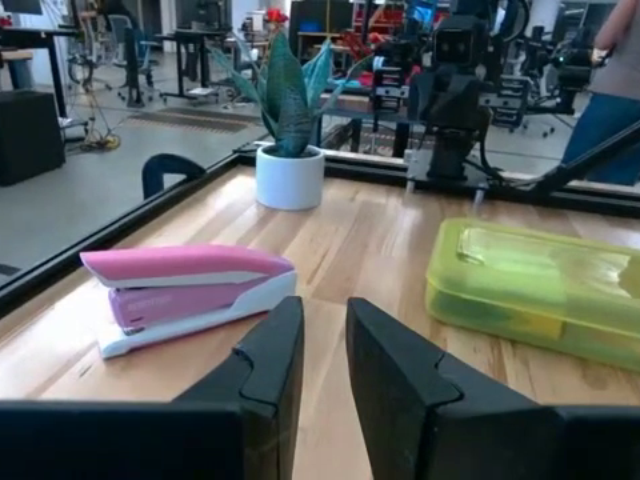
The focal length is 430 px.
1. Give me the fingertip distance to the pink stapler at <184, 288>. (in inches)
The fingertips are 9.5 inches from the pink stapler at <184, 288>.
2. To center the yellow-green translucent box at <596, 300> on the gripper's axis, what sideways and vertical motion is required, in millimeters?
In the tool frame, pointing the fingers straight at the yellow-green translucent box at <596, 300> calls for a shift of 219 millimeters right and 95 millimeters down.
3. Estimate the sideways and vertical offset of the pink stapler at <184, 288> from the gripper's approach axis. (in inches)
Aligning the claw with the pink stapler at <184, 288> in the end effector's frame takes 3.7 inches left and 3.5 inches down.
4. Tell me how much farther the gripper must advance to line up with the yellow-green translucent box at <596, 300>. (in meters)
0.194 meters forward.
